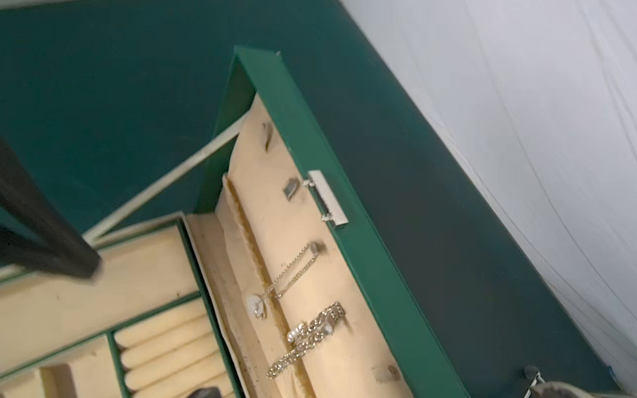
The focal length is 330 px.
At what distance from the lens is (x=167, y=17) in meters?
0.564

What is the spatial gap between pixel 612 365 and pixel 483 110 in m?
0.343

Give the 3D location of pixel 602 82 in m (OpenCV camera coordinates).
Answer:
(0.273, -0.105, 0.287)

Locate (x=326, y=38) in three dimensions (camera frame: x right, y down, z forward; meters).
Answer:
(0.020, -0.252, 0.588)

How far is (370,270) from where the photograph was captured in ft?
0.550

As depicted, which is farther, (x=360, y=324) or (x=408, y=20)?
(x=408, y=20)

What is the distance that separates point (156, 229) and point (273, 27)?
39.1cm

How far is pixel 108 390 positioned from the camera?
273 mm

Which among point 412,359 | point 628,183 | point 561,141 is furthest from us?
point 561,141

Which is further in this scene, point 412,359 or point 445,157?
point 445,157

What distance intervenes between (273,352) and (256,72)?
196mm

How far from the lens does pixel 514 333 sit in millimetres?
369

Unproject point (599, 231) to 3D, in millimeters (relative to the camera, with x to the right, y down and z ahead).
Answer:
(315, 34, 327)

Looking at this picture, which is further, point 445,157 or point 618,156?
point 445,157

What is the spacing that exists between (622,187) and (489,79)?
0.186m

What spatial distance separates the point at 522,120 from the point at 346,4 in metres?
0.402

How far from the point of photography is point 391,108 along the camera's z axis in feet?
1.724

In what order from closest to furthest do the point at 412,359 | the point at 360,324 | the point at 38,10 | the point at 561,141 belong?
the point at 412,359, the point at 360,324, the point at 561,141, the point at 38,10

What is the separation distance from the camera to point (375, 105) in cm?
52.5

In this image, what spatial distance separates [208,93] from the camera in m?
0.499

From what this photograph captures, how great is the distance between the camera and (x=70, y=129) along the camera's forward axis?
0.444 metres

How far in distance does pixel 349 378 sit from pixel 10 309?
0.889ft

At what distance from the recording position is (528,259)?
1.375ft
